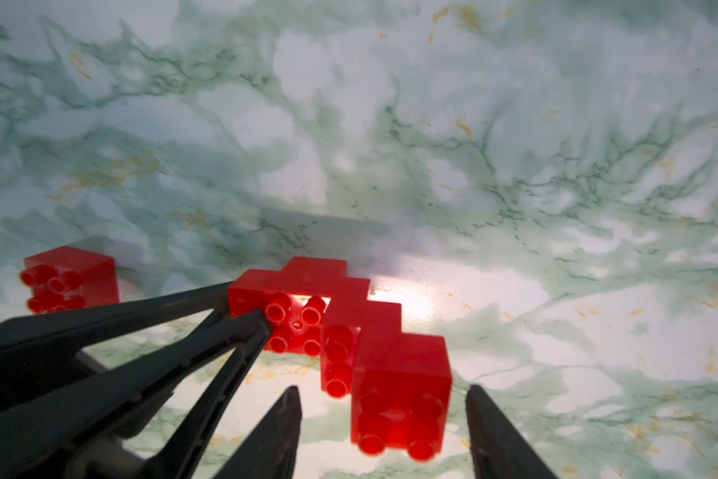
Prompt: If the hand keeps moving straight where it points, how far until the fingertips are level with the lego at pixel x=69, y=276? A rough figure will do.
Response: 6 cm

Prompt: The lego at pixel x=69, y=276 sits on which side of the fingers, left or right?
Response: left

